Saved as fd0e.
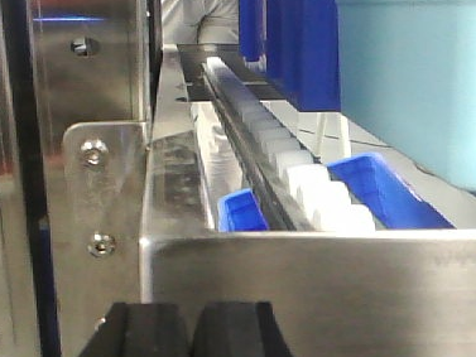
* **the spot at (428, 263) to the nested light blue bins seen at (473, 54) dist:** 12.2cm
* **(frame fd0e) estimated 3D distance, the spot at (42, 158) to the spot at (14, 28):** 6.1cm
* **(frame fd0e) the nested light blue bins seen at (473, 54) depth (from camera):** 28.0cm
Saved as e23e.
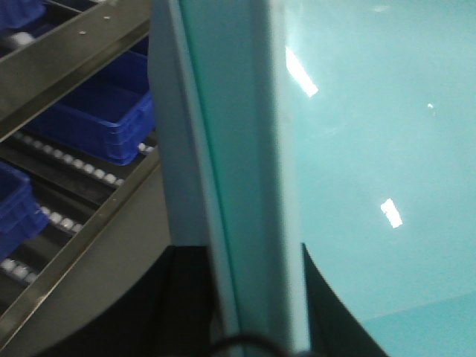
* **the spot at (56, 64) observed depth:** 51.2cm
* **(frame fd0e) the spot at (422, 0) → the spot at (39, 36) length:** 18.2cm
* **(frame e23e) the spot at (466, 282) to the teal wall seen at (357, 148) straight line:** 10.4cm
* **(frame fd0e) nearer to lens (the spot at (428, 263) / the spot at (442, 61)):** the spot at (428, 263)
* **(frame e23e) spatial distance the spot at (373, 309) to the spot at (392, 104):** 11.8cm
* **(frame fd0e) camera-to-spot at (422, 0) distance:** 31.2cm
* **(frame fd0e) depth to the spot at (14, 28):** 26.1cm
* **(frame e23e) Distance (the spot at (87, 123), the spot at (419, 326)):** 86.1cm
